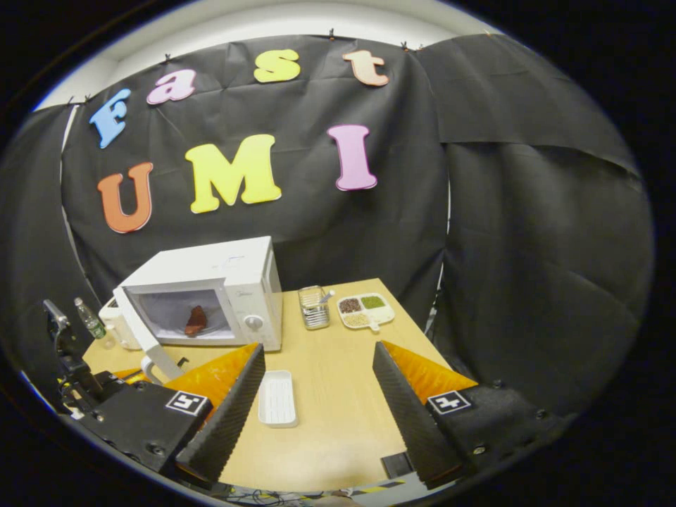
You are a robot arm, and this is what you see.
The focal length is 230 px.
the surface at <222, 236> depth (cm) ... 81.6
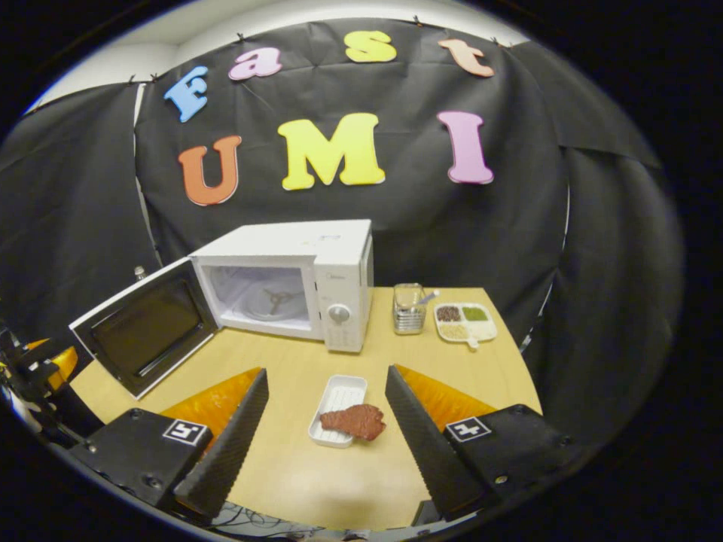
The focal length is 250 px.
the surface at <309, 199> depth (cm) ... 82.6
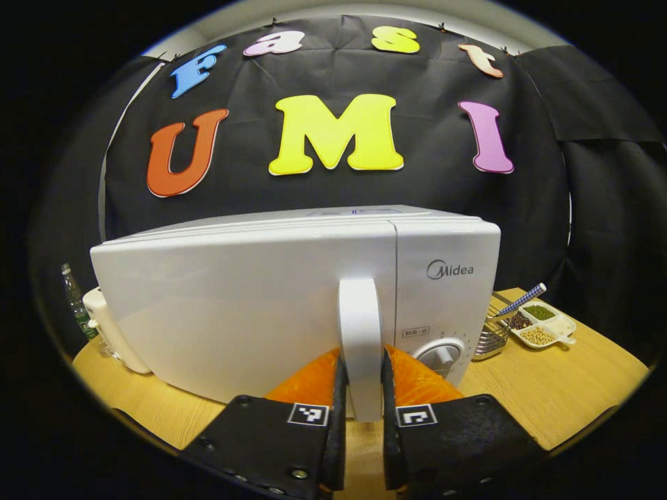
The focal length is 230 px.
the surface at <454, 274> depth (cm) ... 11.5
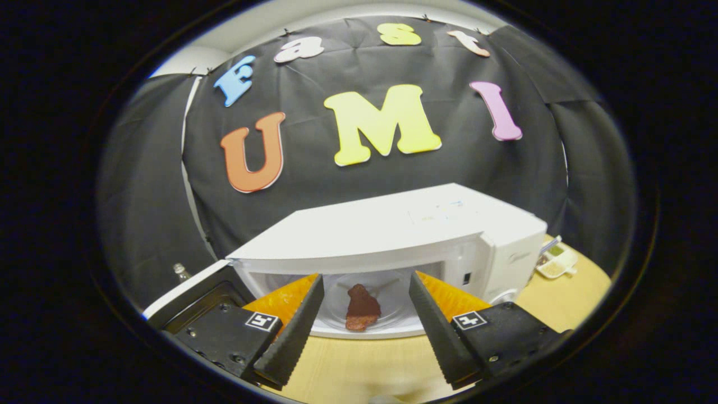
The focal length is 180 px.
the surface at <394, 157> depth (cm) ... 57.7
